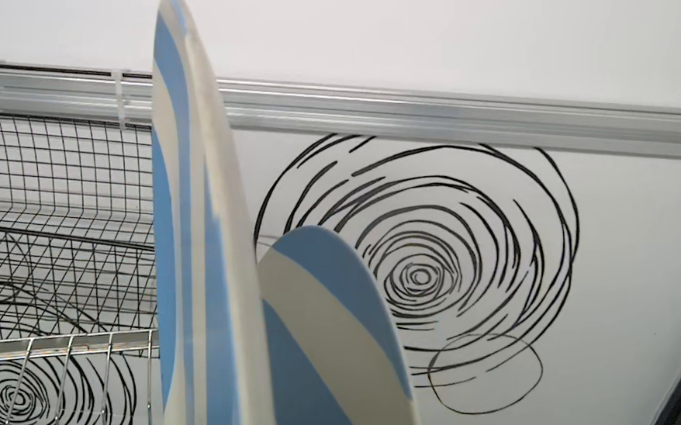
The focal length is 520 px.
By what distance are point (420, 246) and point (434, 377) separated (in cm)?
16.7

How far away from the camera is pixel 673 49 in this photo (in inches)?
17.68

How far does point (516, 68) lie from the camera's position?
1.464ft

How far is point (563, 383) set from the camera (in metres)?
0.63

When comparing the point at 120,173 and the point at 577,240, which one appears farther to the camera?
the point at 577,240

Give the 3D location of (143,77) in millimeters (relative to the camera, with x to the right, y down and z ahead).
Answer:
(-159, -101, 389)

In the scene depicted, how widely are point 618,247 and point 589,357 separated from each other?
0.434ft

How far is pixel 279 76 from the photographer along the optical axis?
0.43m

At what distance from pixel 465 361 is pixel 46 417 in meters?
0.51

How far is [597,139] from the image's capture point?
0.46m

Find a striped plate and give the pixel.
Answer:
[205,286]

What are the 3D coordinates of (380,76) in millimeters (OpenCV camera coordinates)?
(30, -108, 439)

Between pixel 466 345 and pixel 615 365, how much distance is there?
16.3cm

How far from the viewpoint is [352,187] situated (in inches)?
19.57

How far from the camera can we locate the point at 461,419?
64.6cm

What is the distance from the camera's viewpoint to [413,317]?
57.7 cm

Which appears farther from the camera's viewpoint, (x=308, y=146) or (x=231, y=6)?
(x=308, y=146)

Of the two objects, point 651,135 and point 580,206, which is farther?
point 580,206
